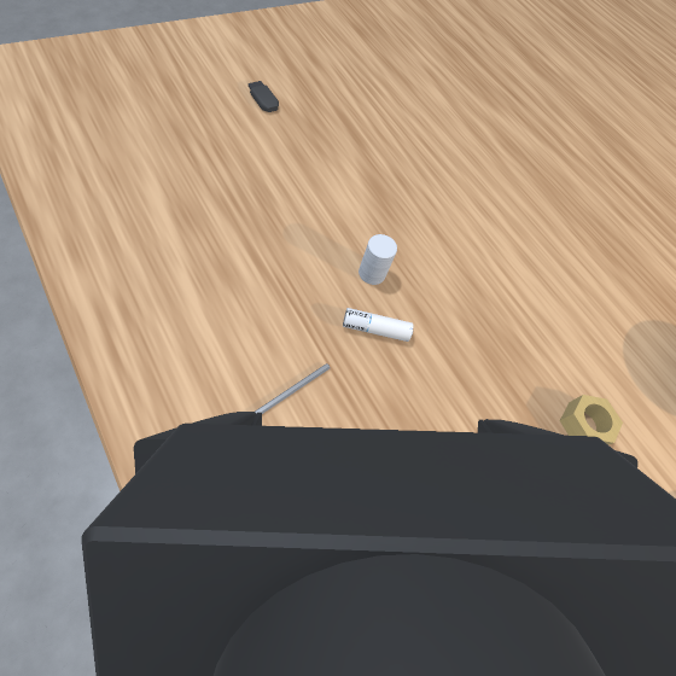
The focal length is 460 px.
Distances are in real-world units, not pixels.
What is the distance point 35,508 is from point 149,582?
983 millimetres

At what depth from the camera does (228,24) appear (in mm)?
487

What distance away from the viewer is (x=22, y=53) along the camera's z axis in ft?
1.364

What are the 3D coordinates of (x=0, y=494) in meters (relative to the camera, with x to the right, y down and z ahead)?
(-0.622, 0.288, 0.844)

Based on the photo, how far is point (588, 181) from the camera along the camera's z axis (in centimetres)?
46.5

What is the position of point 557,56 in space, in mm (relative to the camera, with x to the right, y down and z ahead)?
(272, -350, 568)

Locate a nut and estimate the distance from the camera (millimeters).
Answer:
[596,413], 332 millimeters

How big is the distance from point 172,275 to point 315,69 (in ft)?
0.953

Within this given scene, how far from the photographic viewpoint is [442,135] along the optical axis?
46.0 centimetres

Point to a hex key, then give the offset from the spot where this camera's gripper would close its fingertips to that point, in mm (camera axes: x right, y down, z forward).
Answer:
(292,389), offset (-42, 2, 140)

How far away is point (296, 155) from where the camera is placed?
41.4 cm

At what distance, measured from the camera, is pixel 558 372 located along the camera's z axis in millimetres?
352

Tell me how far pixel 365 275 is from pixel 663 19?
27.01 inches

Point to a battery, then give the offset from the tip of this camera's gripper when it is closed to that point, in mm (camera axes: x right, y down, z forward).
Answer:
(378, 325), offset (18, -41, 163)

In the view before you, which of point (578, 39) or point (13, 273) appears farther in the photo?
point (13, 273)

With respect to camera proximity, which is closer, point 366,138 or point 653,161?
point 366,138

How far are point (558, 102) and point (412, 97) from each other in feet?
0.587

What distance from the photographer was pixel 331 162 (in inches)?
16.40

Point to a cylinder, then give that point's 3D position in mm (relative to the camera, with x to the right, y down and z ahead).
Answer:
(377,258), at (29, -58, 333)

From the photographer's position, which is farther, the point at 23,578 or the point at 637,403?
the point at 23,578

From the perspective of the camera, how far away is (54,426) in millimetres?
913

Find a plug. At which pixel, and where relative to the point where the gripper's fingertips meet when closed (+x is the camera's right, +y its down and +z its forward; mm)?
(263, 97), offset (-81, -258, 264)
